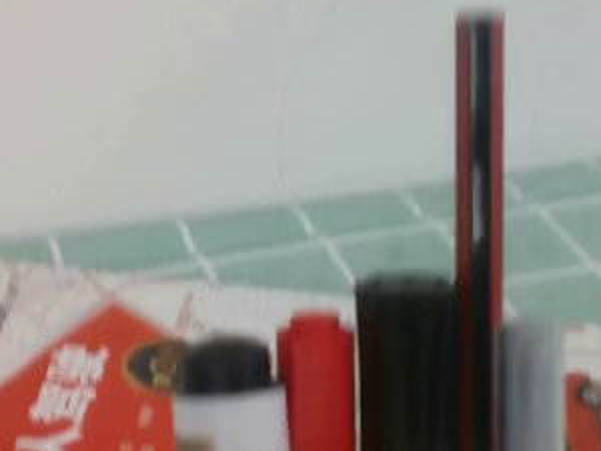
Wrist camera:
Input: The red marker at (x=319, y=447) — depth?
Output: ~170 mm.
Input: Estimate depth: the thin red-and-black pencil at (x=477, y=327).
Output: ~174 mm.
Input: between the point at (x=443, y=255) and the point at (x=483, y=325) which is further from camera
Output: The point at (x=443, y=255).
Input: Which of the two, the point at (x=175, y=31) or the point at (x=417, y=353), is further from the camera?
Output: The point at (x=175, y=31).
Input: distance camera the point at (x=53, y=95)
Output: ~402 mm.
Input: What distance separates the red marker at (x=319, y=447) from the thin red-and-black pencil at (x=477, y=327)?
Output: ~28 mm.
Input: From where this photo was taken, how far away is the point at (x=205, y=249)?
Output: ~433 mm.
